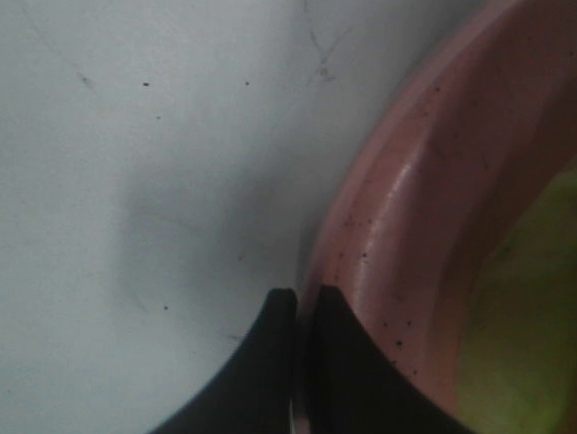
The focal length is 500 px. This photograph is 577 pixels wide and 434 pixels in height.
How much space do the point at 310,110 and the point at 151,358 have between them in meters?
0.087

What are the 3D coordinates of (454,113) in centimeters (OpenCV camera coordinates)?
(4.1, -2.5, 12.2)

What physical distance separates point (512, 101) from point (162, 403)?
0.132 meters

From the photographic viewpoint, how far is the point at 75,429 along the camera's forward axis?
0.162 metres

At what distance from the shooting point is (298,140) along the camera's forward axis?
0.437ft

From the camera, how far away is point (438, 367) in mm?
139

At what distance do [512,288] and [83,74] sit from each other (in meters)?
0.123

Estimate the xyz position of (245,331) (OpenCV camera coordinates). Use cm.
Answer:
(-1.3, 3.4, 15.2)

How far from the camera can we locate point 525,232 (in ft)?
0.430

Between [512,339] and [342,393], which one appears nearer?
[342,393]

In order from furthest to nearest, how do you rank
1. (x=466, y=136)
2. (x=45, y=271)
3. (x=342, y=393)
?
(x=45, y=271)
(x=466, y=136)
(x=342, y=393)

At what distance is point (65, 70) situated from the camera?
128 millimetres

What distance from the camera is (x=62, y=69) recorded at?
0.128 meters

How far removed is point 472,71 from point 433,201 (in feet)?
0.109

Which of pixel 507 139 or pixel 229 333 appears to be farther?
pixel 229 333

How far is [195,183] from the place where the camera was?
0.137 meters

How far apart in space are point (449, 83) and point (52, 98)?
0.099 metres

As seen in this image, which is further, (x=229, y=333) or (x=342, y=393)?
(x=229, y=333)

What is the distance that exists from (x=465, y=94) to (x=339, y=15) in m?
0.037

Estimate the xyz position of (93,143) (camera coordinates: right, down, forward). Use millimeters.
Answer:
(-51, -19, 133)

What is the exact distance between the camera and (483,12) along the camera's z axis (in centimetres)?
12.2

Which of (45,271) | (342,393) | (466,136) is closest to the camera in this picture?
(342,393)

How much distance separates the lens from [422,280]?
0.134m
